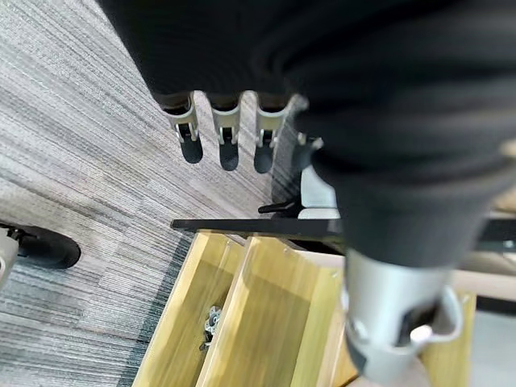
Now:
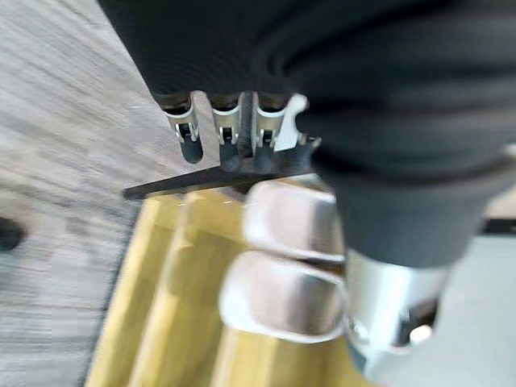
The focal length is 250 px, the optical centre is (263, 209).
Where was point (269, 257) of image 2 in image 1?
hidden
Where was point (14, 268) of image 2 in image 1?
[63, 287]
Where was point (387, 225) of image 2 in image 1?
on the gripper
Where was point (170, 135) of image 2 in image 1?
[220, 172]
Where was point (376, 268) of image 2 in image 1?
on the gripper
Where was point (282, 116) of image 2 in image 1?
on the gripper
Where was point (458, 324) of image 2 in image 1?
out of view
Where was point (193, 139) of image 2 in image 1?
on the gripper
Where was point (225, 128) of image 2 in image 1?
on the gripper
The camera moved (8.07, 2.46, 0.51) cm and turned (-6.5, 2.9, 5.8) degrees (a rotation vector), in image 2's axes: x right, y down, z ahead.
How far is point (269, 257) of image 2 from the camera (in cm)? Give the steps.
Match in image 1: hidden, so can't triangulate
Depth by eye ≈ 27.1 cm
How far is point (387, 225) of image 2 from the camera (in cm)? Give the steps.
Match in image 1: it moves with the camera, so can't triangulate
Depth by eye ≈ 6.3 cm
